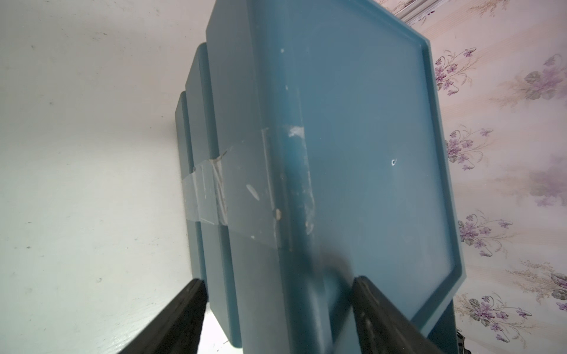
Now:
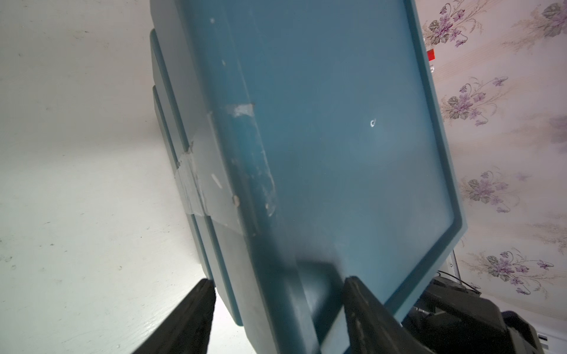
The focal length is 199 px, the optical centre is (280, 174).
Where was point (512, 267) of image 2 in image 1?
[492, 312]
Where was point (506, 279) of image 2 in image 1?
[486, 324]
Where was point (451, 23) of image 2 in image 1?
[444, 74]
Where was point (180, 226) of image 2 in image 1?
[171, 239]
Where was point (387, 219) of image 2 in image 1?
[394, 262]
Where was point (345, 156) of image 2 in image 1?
[362, 196]
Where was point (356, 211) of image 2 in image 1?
[368, 253]
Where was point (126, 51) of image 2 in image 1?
[142, 57]
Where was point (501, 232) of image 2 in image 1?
[483, 276]
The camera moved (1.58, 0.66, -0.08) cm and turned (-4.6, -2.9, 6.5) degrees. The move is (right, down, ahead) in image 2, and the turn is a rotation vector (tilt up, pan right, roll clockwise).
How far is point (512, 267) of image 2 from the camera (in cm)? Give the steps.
Same point in image 1: (492, 312)
Lens distortion: small, but non-square pixels can throw off triangulation
Depth by eye ≈ 57.6 cm
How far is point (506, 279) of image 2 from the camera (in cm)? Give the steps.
Same point in image 1: (486, 324)
Lens distortion: small, but non-square pixels can throw off triangulation
Depth by eye ≈ 59.2 cm
